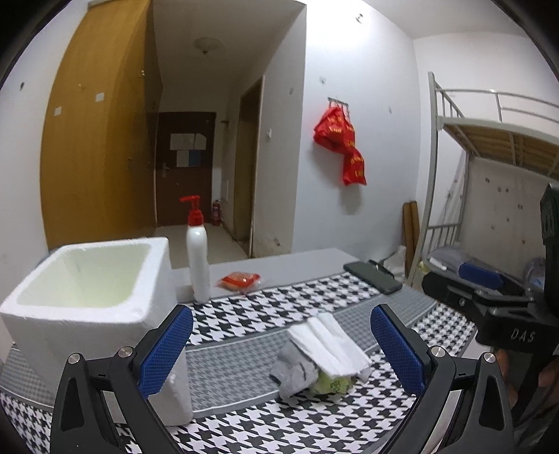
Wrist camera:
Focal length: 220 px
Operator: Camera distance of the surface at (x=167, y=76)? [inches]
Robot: 89.0 in
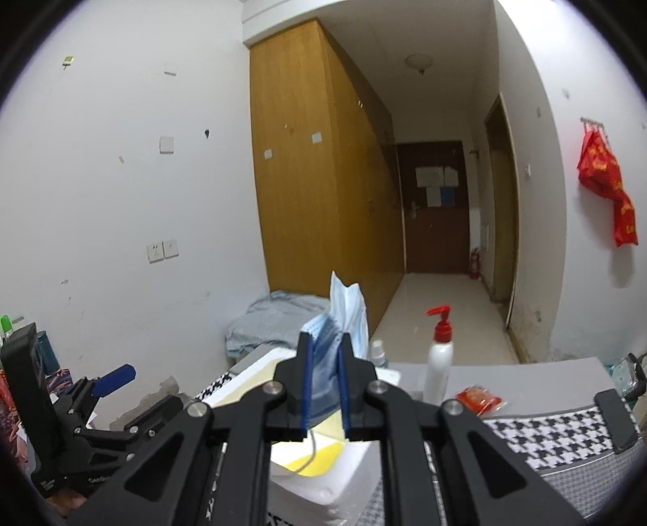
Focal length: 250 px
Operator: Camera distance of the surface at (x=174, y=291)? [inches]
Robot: 41.9 in
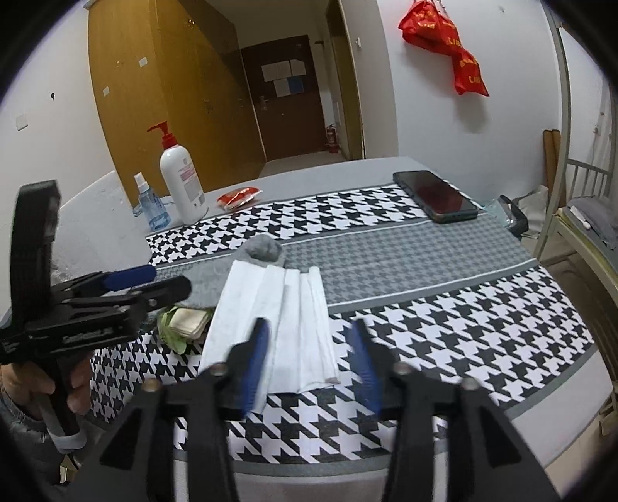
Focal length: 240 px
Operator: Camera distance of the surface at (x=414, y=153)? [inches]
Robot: 45.3 in
